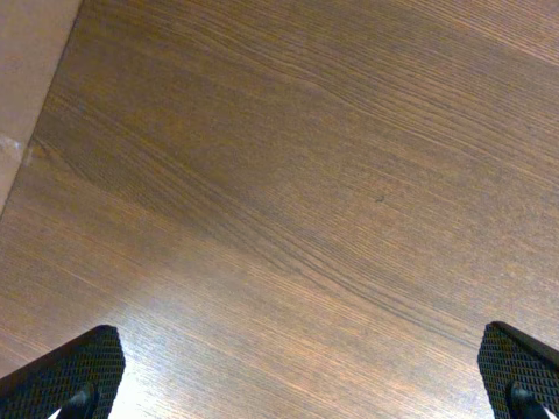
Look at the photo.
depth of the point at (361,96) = 0.355 meters
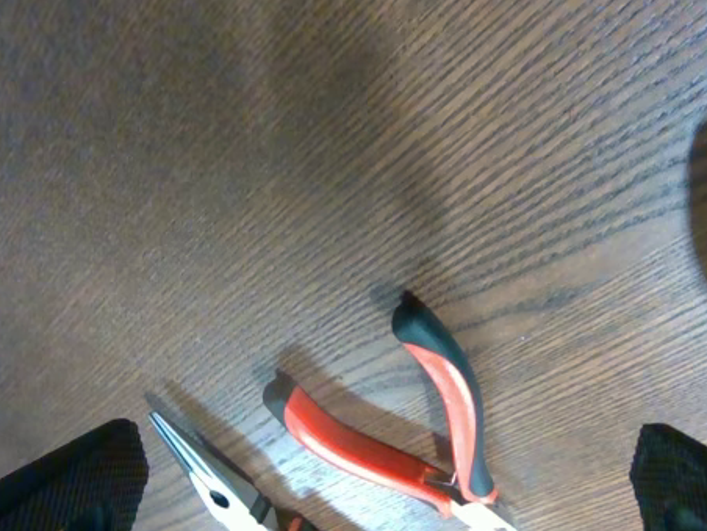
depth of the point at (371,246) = 0.156 meters
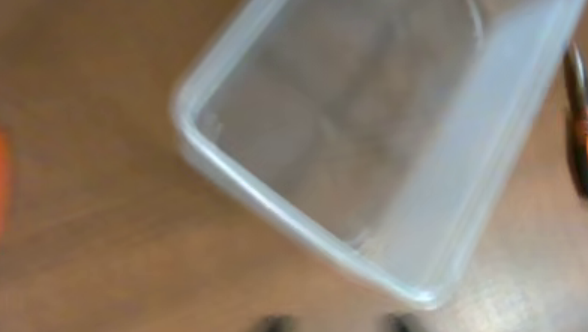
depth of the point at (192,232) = 0.335 meters
